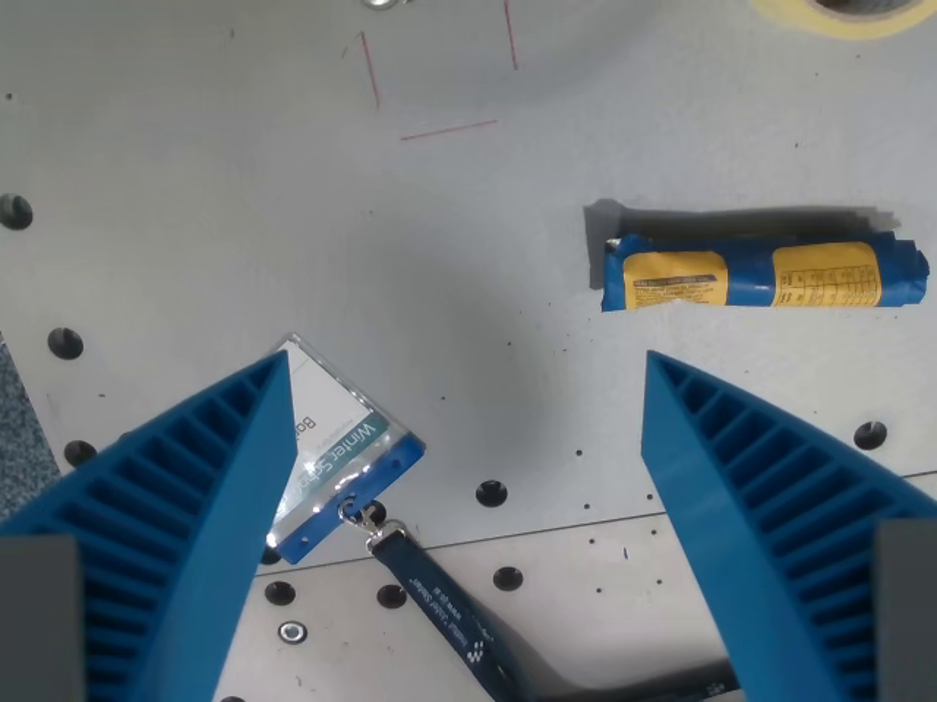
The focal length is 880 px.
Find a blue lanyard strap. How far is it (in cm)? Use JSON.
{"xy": [434, 591], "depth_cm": 52.3}
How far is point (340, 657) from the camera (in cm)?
55.3
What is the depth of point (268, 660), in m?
0.553
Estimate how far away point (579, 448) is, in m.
0.495
